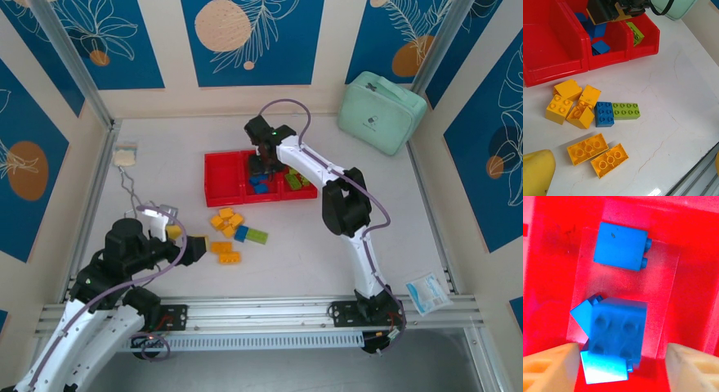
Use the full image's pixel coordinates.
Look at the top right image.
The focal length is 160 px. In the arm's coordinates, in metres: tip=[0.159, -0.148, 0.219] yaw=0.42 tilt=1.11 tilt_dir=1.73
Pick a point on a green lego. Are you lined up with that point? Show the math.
Green lego: at (625, 110)
Where the gripper would land if lowered vertically: (572, 188)
Gap right in the picture ≈ 0.078 m
Gap up in the picture ≈ 0.147 m
Picture right, in the arm's axes = (cos(yaw), sin(yaw)) = (cos(0.42), sin(0.42)) = (0.913, 0.408)
Picture up, in the arm's axes = (-sin(yaw), cos(yaw)) = (-0.408, 0.913)
Move = gap right × picture right + gap up × picture up = 0.078 × (0.913, 0.408) + 0.147 × (-0.408, 0.913) = (0.011, 0.166) m
New position = tip + move = (0.159, -0.148) + (0.011, 0.166) = (0.170, 0.018) m
Length of the move = √(0.011² + 0.166²) = 0.166 m
Lined up (within 0.02 m)? 0.166 ≥ 0.02, so no
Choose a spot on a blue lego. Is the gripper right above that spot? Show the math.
Blue lego: at (604, 114)
Where the gripper would land if lowered vertically: (572, 188)
Gap right in the picture ≈ 0.032 m
Gap up in the picture ≈ 0.128 m
Picture right, in the arm's axes = (cos(yaw), sin(yaw)) = (cos(0.42), sin(0.42)) = (0.913, 0.408)
Picture up, in the arm's axes = (-sin(yaw), cos(yaw)) = (-0.408, 0.913)
Move = gap right × picture right + gap up × picture up = 0.032 × (0.913, 0.408) + 0.128 × (-0.408, 0.913) = (-0.023, 0.130) m
New position = tip + move = (0.159, -0.148) + (-0.023, 0.130) = (0.136, -0.018) m
Length of the move = √((-0.023)² + 0.130²) = 0.132 m
Lined up (within 0.02 m)? 0.132 ≥ 0.02, so no
